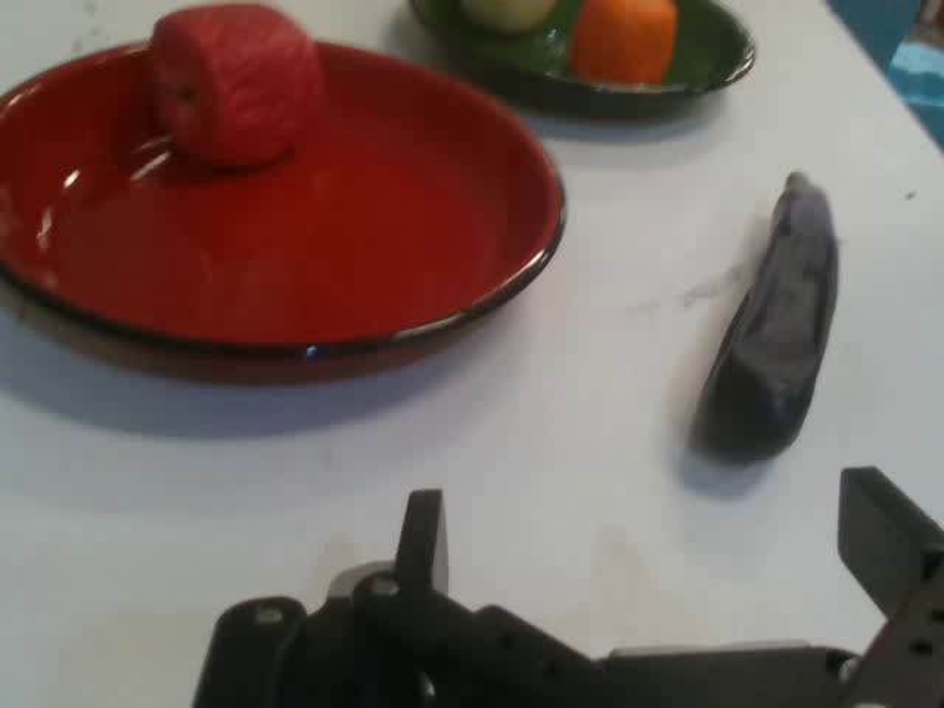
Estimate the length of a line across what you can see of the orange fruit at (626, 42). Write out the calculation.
Real span ≈ 6.5 cm
Opposite edges: (573, 42), (674, 42)
Span in the image = 674 - 573 = 101 px
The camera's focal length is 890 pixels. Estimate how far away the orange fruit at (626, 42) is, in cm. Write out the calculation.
Distance = focal length * real span / span in the image = 890 * 6.5 / 101 = 57.3 cm
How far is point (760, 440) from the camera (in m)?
0.320
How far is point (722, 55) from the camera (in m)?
0.569
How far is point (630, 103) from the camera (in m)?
0.515
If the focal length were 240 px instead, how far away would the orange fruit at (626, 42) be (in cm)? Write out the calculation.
Distance = focal length * real span / span in the image = 240 * 6.5 / 101 = 15.4 cm
